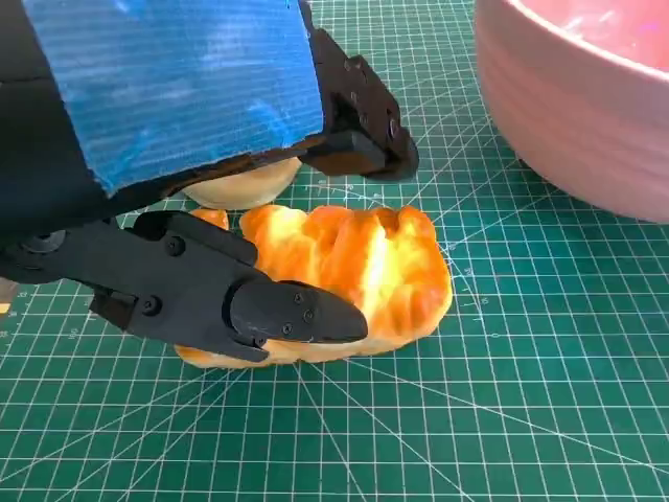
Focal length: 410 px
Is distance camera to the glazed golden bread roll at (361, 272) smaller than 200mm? Yes
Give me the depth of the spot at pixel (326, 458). I'd estimate 14.6cm.
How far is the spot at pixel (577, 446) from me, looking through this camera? It's roughly 14.7cm from the lens.
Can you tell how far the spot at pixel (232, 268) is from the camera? Roughly 9.4cm.
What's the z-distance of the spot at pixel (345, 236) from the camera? It's about 15.6cm away.
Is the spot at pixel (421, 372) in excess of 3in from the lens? Yes
